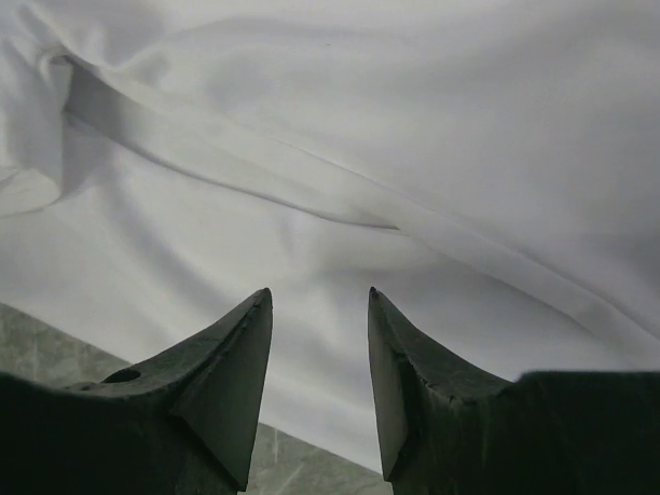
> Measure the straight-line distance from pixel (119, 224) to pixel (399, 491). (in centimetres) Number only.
18.6
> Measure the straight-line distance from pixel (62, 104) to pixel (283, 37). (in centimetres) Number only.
10.7
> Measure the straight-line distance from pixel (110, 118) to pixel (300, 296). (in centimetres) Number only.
12.2
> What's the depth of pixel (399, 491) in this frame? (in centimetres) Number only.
7.8
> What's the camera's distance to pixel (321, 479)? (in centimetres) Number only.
21.2
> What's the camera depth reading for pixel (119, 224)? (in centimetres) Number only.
21.1
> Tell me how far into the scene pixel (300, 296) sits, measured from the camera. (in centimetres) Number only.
19.3
